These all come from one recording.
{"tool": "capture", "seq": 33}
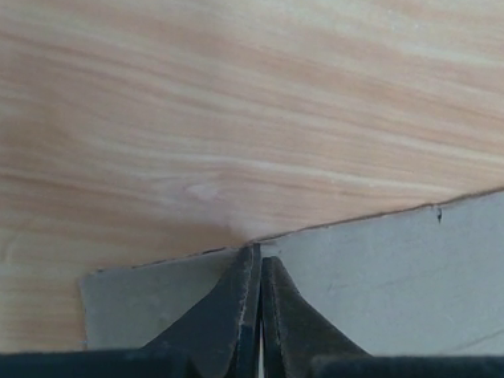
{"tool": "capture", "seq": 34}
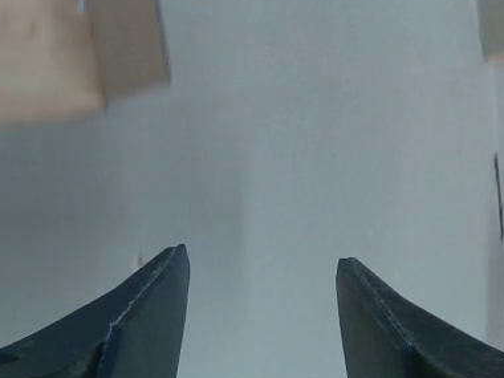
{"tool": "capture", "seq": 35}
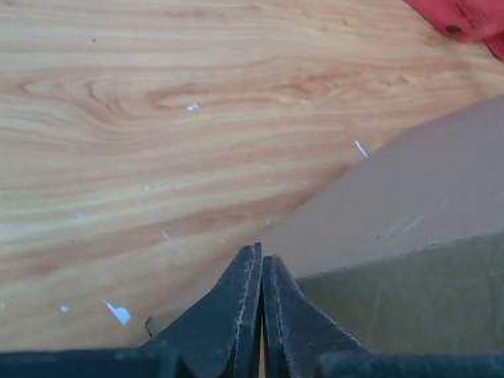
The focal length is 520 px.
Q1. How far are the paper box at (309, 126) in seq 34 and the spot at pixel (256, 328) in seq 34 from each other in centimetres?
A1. 10.3

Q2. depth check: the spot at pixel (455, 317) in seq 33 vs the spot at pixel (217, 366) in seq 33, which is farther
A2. spot at pixel (455, 317) in seq 33

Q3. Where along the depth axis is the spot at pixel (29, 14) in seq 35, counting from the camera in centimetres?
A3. 34.2

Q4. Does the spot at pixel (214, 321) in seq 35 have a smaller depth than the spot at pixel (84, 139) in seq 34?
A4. Yes

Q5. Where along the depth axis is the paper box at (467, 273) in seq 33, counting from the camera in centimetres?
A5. 20.5

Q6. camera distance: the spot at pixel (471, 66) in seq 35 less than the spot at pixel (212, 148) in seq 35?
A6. No

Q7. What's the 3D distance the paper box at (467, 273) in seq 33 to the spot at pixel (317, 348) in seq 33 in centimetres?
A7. 14.7

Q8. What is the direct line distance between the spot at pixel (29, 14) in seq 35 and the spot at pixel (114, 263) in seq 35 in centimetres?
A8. 17.9

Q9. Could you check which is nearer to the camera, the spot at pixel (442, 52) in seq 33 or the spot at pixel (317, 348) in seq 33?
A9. spot at pixel (317, 348) in seq 33

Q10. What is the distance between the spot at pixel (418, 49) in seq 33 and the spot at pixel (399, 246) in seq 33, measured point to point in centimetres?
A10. 6.9

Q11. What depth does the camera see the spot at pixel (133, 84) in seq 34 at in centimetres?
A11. 19.5

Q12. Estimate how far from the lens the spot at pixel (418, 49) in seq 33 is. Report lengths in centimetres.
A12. 17.7

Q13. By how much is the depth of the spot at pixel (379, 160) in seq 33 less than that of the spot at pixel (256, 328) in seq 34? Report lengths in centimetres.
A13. 7.2

